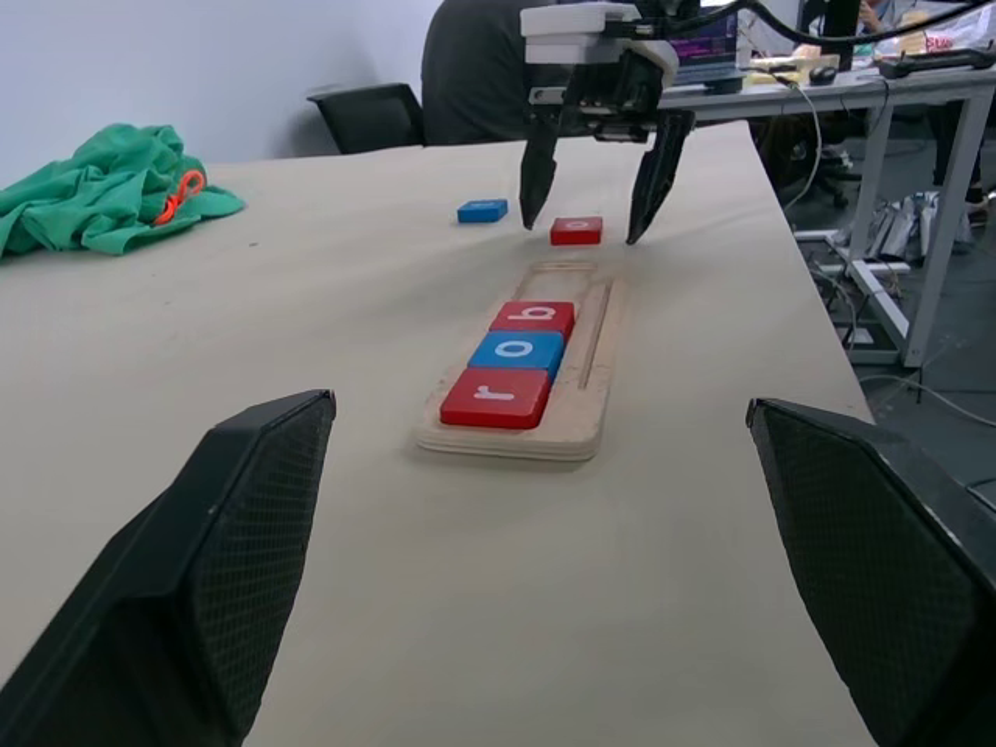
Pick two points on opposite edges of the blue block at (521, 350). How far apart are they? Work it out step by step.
True size ≈ 3.2 cm
Edge pixels: (481, 344), (561, 357)
Apparent size = √((561 − 481)² + (357 − 344)²) = 81 px
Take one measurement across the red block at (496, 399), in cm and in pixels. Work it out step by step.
True size ≈ 3.3 cm
Edge pixels: (447, 399), (547, 399)
Apparent size = 547 − 447 = 100 px
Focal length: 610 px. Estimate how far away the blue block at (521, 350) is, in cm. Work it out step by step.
Distance = focal length × true size / apparent size = 610 × 3.2 / 81 = 24.1 cm
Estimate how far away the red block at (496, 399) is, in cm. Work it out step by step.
Distance = focal length × true size / apparent size = 610 × 3.3 / 100 = 20.1 cm
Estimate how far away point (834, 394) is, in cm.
20.7
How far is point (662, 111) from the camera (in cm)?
33.2
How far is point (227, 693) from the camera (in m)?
0.063
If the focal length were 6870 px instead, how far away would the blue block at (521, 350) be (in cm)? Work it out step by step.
Distance = focal length × true size / apparent size = 6870 × 3.2 / 81 = 271.4 cm
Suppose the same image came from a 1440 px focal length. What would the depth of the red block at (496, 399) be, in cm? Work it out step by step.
Distance = focal length × true size / apparent size = 1440 × 3.3 / 100 = 47.5 cm
